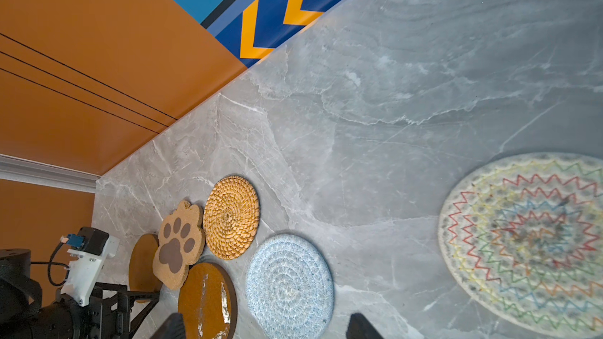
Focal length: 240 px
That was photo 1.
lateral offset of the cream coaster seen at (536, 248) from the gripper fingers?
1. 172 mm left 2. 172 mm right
2
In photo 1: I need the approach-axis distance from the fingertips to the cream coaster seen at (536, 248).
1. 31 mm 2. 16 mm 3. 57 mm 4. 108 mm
3
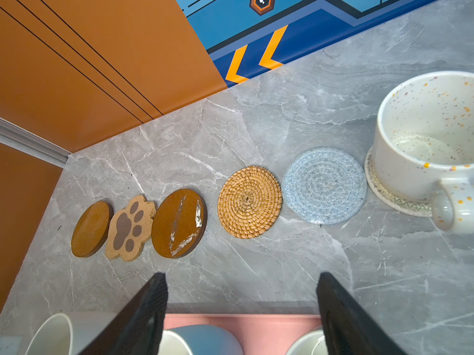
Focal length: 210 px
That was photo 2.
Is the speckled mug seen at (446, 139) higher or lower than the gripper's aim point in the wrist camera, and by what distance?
8 mm up
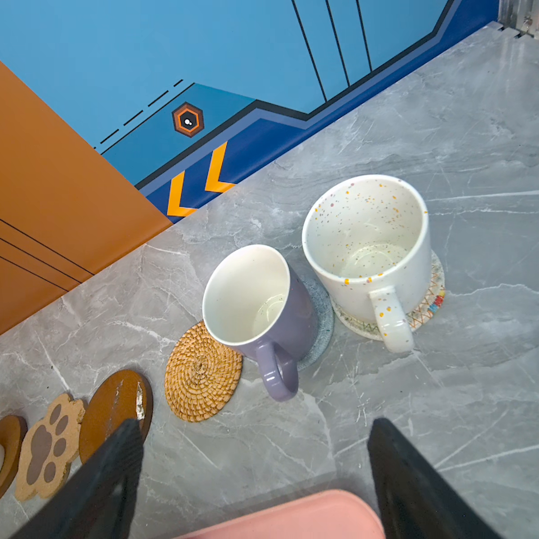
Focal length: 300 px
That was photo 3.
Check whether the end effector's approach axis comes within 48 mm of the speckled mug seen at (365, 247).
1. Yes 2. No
2
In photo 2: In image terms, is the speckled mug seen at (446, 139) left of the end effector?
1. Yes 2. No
2
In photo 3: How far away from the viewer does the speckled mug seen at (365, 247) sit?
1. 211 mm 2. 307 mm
2
